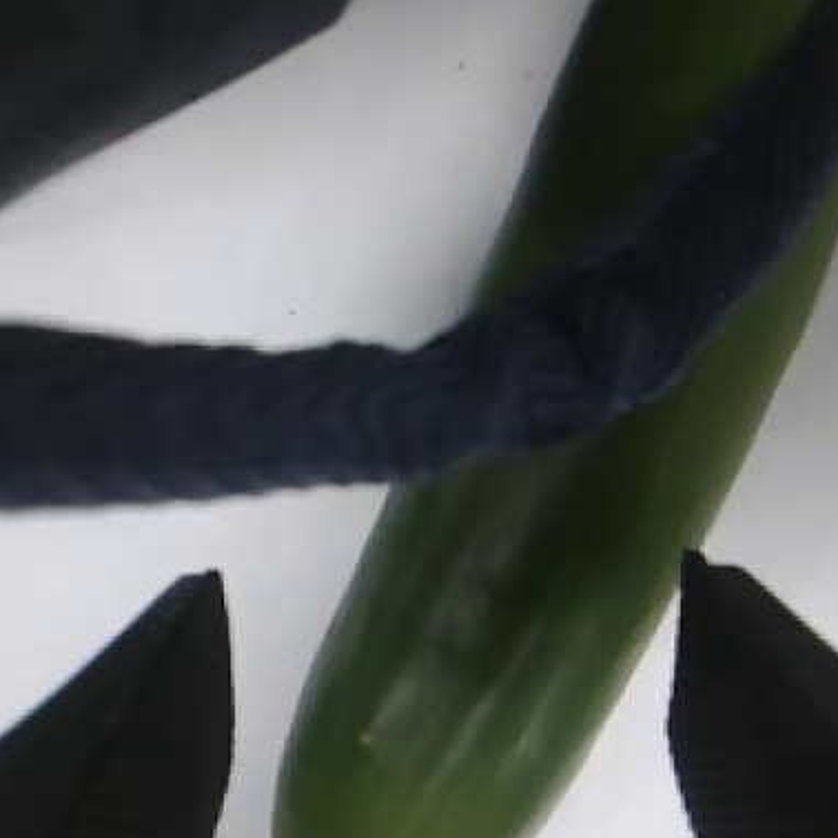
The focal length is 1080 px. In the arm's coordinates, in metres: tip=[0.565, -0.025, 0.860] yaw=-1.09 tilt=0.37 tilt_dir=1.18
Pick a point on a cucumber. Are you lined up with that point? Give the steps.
Cucumber: at (606, 526)
Going straight down, the gripper lands at: (489, 589)
Offset right in the picture ≈ 0.015 m
Offset up in the picture ≈ 0.009 m
Picture right, in the arm's axes = (cos(yaw), sin(yaw)) = (cos(-1.09), sin(-1.09)) = (0.462, -0.887)
Picture up, in the arm's axes = (-sin(yaw), cos(yaw)) = (0.887, 0.462)
Move = offset right × picture right + offset up × picture up = 0.015 × (0.462, -0.887) + 0.009 × (0.887, 0.462) = (0.015, -0.009) m
Goal = tip + move = (0.565, -0.025) + (0.015, -0.009) = (0.580, -0.034) m
Length of the move = √(0.015² + (-0.009)²) = 0.017 m
Lined up (within 0.02 m)? 0.017 < 0.02, so yes
